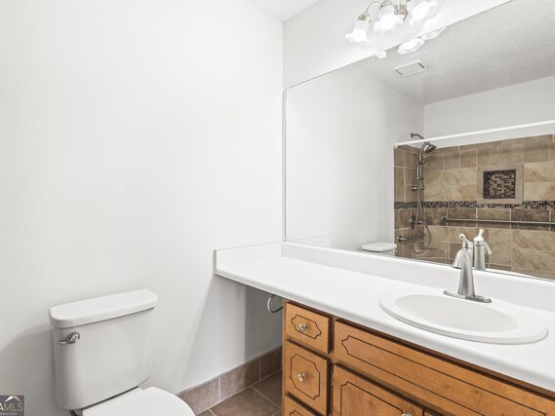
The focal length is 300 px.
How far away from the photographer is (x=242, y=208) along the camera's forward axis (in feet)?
6.29

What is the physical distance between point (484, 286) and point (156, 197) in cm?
158

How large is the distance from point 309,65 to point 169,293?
5.50 ft

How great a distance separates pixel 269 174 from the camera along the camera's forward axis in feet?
6.82

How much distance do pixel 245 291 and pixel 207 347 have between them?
0.40 metres

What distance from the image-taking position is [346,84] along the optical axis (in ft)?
6.04

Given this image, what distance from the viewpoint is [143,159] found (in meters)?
1.49

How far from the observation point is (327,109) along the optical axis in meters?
1.97

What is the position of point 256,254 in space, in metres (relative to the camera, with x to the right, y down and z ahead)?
(-0.14, 0.31, 1.99)

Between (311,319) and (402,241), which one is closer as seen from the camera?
(311,319)

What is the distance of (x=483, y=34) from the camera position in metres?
1.33

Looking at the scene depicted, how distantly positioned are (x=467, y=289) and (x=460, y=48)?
3.56 ft

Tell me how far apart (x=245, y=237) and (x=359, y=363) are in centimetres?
104

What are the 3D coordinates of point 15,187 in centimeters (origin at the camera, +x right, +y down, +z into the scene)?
(-103, -8, 117)

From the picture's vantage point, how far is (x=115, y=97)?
140 cm

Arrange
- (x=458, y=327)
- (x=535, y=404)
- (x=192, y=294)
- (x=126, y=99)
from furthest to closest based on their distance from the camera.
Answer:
(x=192, y=294) > (x=126, y=99) > (x=458, y=327) > (x=535, y=404)

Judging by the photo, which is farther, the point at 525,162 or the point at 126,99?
the point at 126,99

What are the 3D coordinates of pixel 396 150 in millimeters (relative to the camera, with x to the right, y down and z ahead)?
(630, -305, 1596)

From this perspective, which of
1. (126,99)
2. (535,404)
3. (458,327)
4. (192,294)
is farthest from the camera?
(192,294)

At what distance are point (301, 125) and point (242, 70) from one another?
0.53 metres

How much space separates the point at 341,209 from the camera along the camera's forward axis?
1.89m

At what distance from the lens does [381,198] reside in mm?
1673
